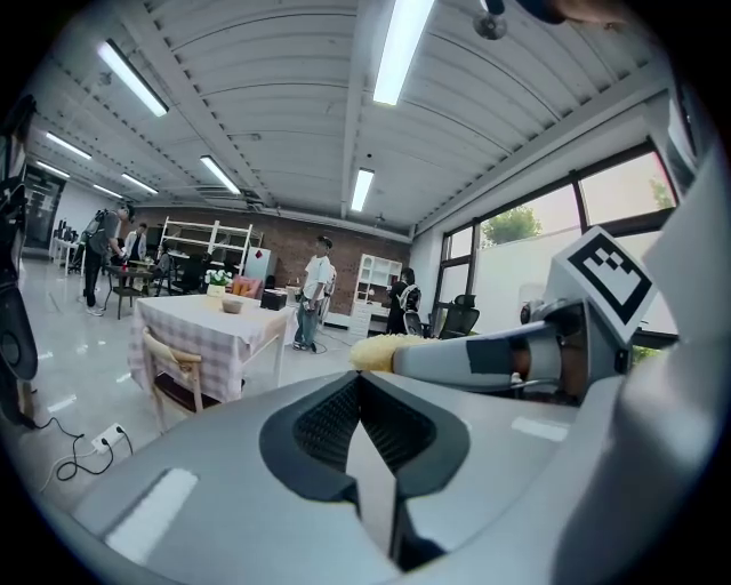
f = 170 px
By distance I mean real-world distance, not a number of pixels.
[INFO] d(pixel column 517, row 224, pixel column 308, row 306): 3.09 metres.
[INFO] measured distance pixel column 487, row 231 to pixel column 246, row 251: 4.64 metres.
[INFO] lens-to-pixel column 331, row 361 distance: 2.26 metres.
